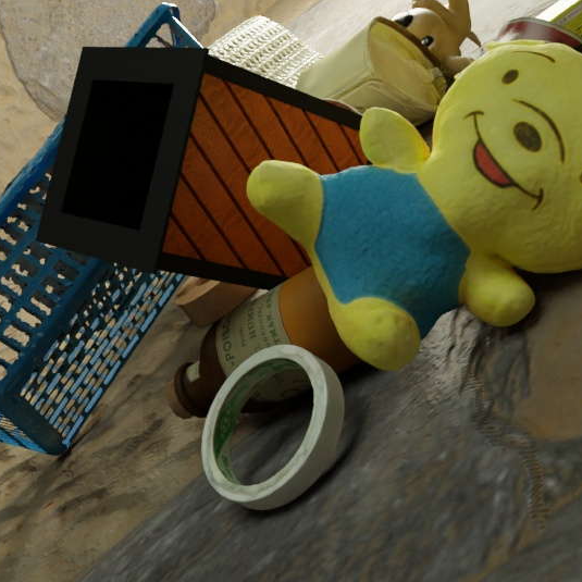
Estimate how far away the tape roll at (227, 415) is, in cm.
56.9
